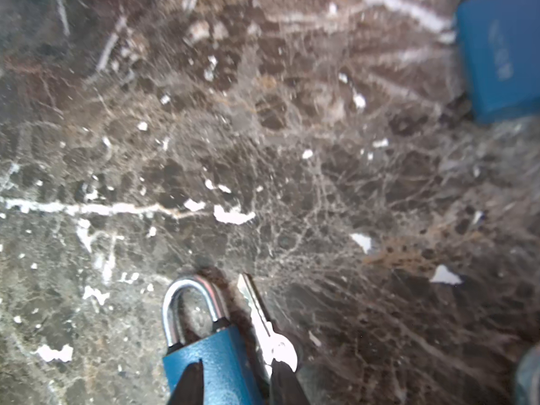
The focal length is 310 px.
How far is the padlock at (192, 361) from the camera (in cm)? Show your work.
True size ~ 3.7 cm
Opposite edges: (164, 372), (244, 343)
Size in the image = sqrt((244 - 164)**2 + (372 - 343)**2) = 85 px
Depth = focal length * true size / size in the image = 310 * 3.7 / 85 = 13.5 cm
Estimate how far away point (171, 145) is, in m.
0.17
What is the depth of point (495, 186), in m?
0.10
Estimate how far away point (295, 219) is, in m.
0.13
